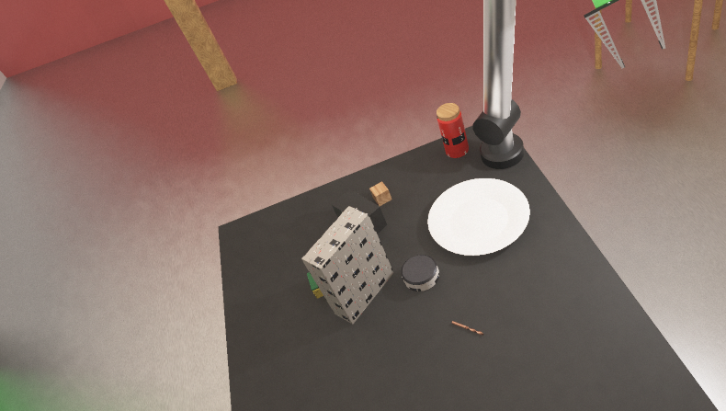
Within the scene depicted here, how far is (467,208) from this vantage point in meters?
1.448

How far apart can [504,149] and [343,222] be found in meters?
0.510

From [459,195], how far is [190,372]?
4.214 ft

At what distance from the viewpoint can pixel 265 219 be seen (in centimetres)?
165.0

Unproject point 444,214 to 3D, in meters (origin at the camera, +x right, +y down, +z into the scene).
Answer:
(0.205, 0.023, 1.449)

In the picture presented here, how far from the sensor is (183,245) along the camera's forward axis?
8.681 feet

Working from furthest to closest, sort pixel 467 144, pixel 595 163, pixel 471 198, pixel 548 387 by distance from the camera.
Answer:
pixel 595 163, pixel 467 144, pixel 471 198, pixel 548 387

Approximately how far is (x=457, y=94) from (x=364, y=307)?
1722mm

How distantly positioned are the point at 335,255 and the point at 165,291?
5.002 feet

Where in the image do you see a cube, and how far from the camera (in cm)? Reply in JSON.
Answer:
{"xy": [380, 193], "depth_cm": 152.4}

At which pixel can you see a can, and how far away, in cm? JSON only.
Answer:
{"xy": [420, 273], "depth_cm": 131.6}

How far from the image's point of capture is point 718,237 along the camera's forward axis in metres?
1.883

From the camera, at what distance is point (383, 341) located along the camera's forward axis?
1266 millimetres

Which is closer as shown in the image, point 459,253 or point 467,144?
point 459,253

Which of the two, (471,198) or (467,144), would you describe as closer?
(471,198)

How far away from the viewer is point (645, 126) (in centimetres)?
230.4

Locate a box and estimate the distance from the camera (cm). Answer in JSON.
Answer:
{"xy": [349, 264], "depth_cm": 123.9}

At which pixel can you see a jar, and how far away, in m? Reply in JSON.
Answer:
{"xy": [452, 130], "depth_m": 1.509}

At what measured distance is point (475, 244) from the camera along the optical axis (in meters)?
1.362

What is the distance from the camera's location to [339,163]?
2712 mm

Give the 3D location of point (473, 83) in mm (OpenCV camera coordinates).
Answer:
(543, -599, 2822)
